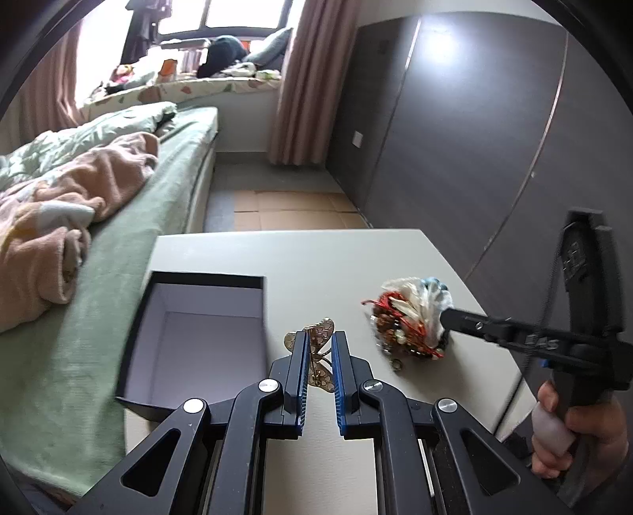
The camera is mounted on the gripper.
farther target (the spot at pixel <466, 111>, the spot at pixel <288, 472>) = spot at pixel <466, 111>
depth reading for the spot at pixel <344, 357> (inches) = 3.8
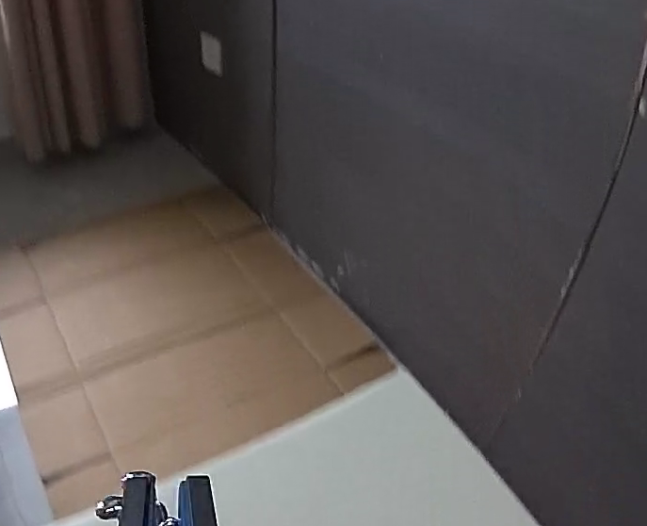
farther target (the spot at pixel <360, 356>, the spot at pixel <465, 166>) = spot at pixel <360, 356>
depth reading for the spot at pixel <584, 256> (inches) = 27.7
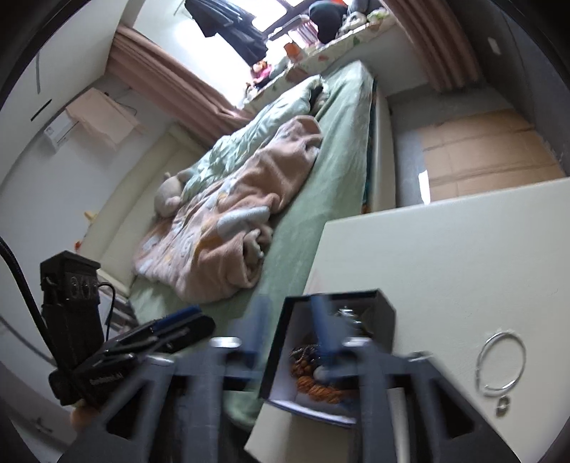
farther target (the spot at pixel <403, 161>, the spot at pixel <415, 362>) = spot at pixel <403, 161>
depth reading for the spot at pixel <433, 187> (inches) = 28.6
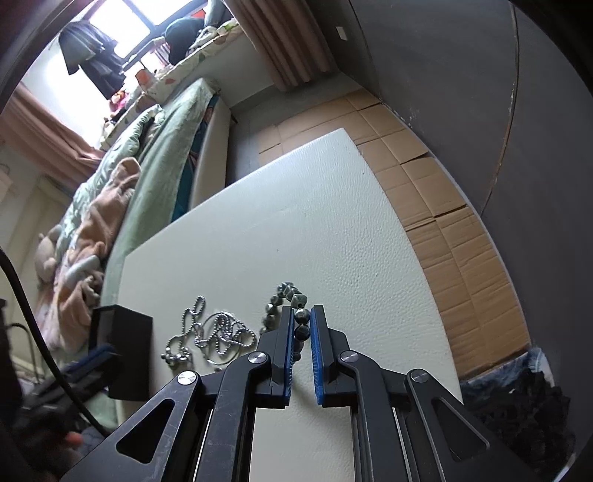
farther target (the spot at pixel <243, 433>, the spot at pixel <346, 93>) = spot at pixel <346, 93>
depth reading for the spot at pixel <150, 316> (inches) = 9.7
